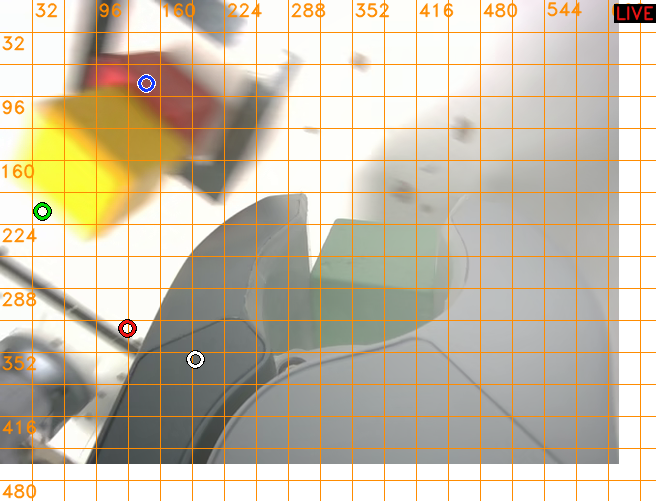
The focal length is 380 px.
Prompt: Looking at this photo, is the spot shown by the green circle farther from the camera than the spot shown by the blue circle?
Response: Yep.

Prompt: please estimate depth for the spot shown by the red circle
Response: About 12.2 inches.

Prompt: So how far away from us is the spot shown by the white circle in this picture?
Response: Somewhere near 2.7 inches.

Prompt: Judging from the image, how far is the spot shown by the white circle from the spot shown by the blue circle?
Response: I get 5.4 inches.

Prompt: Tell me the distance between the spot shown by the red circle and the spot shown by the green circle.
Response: Around 4.4 inches.

